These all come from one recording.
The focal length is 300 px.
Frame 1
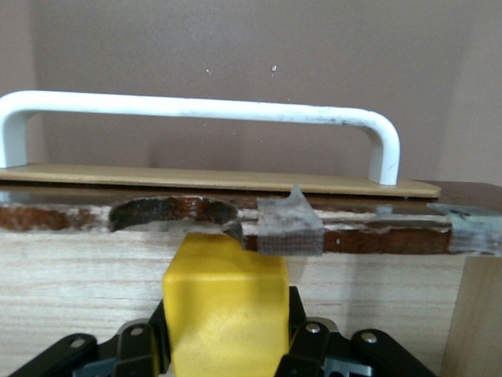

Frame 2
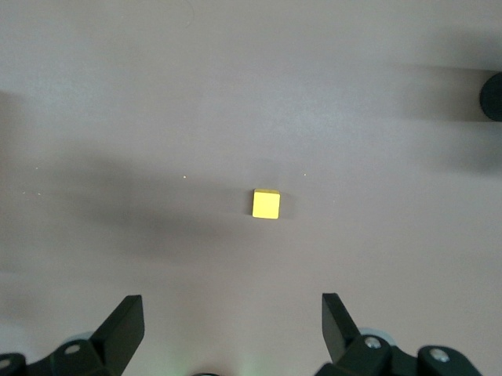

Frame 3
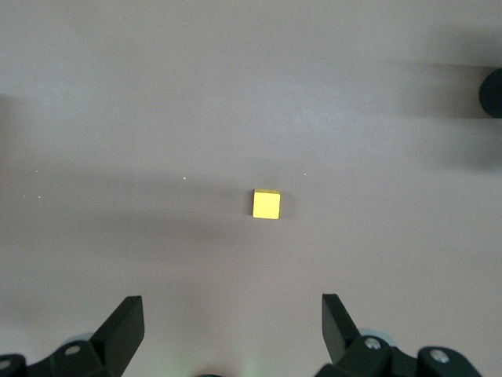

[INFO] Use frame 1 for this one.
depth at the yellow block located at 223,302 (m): 0.121
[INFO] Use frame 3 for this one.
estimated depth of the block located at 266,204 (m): 0.585
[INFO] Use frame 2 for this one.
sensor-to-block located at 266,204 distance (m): 0.586
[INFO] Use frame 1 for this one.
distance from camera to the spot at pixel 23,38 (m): 0.234
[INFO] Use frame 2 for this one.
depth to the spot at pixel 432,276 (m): 0.643
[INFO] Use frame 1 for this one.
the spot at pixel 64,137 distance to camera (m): 0.255
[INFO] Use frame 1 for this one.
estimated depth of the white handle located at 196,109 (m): 0.115
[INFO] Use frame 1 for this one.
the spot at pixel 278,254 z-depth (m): 0.091
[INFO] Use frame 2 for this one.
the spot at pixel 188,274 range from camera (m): 0.661
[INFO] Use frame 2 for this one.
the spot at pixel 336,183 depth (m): 0.619
